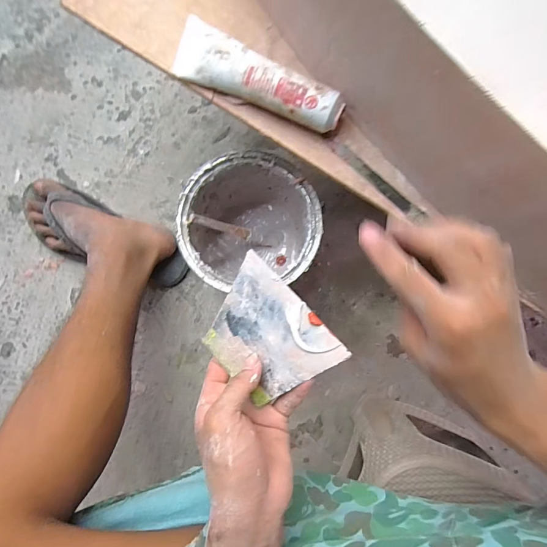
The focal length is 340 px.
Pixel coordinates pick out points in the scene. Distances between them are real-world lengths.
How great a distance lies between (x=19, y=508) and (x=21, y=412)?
0.091 metres

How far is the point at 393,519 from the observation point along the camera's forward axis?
317mm

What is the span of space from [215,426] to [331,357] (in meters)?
0.101

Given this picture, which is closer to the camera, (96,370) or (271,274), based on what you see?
(271,274)

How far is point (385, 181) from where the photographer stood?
1.081 feet

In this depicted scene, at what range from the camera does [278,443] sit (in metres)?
0.284

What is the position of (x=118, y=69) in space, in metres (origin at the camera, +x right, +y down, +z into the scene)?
(-0.277, -0.365, 0.612)

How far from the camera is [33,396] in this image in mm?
354

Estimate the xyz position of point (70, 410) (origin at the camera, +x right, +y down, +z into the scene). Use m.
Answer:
(-0.204, 0.138, 0.345)

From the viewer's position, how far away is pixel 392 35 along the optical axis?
0.220 meters

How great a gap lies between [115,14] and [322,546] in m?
0.526

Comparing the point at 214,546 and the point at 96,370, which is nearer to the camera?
the point at 214,546

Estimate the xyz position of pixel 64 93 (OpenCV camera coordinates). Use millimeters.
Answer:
(-370, -319, 607)

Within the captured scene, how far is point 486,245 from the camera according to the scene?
0.719 ft

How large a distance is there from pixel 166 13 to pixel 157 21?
1.2 centimetres

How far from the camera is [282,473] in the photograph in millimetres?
268

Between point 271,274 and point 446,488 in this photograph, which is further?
point 446,488

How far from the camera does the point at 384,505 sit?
336 millimetres

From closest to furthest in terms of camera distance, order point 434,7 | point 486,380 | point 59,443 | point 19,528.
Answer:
point 434,7 → point 486,380 → point 19,528 → point 59,443

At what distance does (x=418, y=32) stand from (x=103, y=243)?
0.437 meters

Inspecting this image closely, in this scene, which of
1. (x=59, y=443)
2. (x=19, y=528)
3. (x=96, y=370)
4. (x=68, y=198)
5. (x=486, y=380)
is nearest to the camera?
(x=486, y=380)

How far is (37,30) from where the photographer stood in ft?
2.012

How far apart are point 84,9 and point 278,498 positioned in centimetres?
48.2
